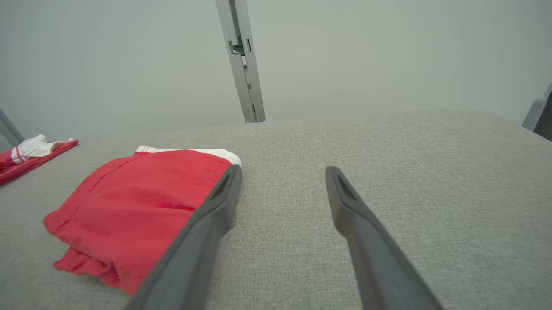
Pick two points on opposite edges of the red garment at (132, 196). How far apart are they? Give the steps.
Actual span ≈ 14.0 cm
Endpoints: (76, 273), (167, 151)
Span in the image = √((167 - 76)² + (273 - 151)²) = 152 px
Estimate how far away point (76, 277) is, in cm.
19.9
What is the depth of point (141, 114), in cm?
76.6
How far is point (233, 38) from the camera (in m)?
0.626
